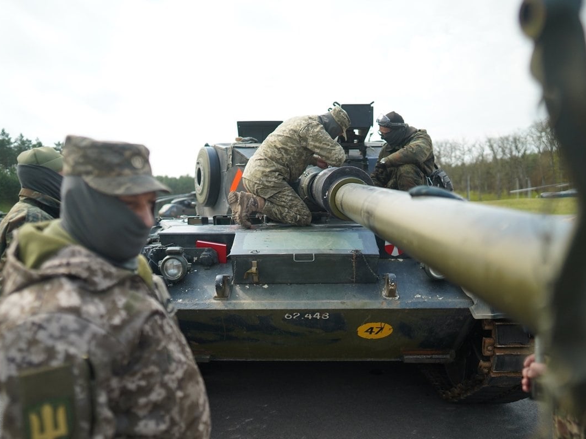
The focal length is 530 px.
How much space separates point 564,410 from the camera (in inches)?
79.0

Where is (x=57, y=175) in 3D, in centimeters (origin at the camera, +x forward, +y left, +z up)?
(343, 153, 29)

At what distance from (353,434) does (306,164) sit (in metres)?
2.27

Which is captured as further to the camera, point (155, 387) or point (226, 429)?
point (226, 429)

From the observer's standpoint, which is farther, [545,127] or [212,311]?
[212,311]

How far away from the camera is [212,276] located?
161 inches

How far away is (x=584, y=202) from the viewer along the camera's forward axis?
744 mm

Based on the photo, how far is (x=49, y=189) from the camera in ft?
11.2

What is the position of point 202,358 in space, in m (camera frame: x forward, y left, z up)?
(4.23, 0.72, -1.11)

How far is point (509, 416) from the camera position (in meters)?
4.47

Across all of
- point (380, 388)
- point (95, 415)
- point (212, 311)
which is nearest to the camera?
point (95, 415)

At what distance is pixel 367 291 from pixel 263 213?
4.45 feet

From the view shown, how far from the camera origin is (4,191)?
34154 mm

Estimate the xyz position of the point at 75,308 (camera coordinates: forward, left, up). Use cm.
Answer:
(134, 55, -23)

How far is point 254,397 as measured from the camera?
4734 mm

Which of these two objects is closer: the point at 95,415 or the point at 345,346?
the point at 95,415

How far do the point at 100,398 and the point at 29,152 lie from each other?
2.56 meters

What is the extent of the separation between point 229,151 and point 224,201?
0.59 m

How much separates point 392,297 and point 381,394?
1441 mm

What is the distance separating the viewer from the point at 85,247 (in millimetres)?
1531

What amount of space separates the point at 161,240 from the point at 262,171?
1.06 meters

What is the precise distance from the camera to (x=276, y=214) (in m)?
4.71

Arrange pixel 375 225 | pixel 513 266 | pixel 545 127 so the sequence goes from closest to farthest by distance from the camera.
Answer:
pixel 545 127 < pixel 513 266 < pixel 375 225
